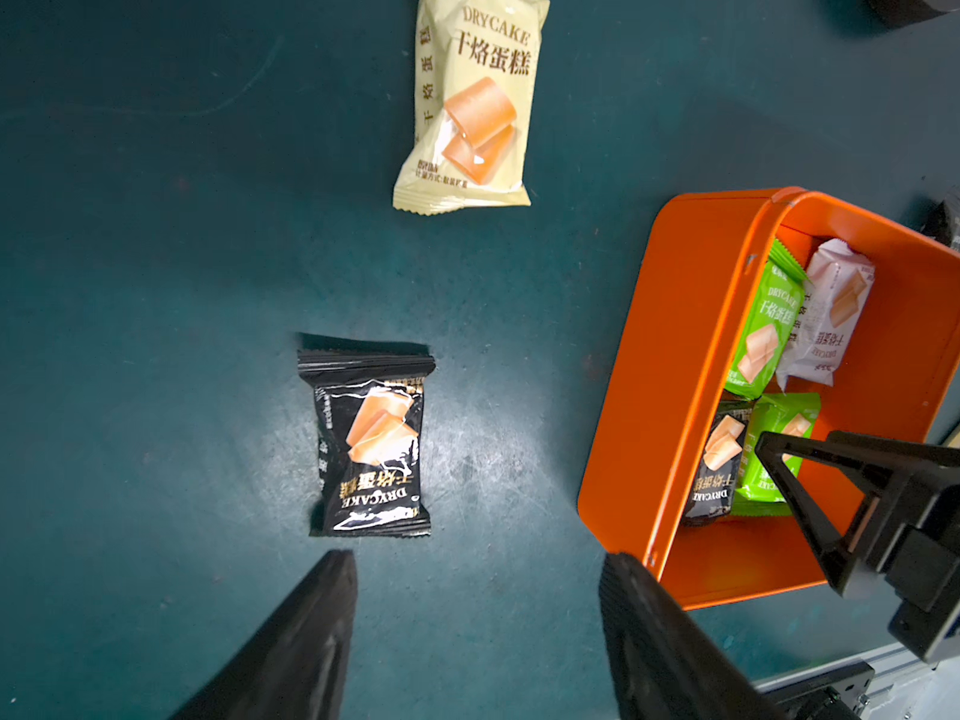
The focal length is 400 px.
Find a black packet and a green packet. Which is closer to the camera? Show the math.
Black packet: pixel (368, 386), depth ≈ 15.6 cm
Green packet: pixel (772, 316), depth ≈ 22.1 cm
Compare the depths: 15.6 < 22.1
Answer: black packet
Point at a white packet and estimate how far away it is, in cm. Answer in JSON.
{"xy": [840, 273], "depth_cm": 22.9}
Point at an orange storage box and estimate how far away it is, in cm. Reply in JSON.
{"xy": [740, 558], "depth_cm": 23.8}
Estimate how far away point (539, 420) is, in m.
0.20
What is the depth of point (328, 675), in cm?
7.6
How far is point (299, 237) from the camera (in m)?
0.15
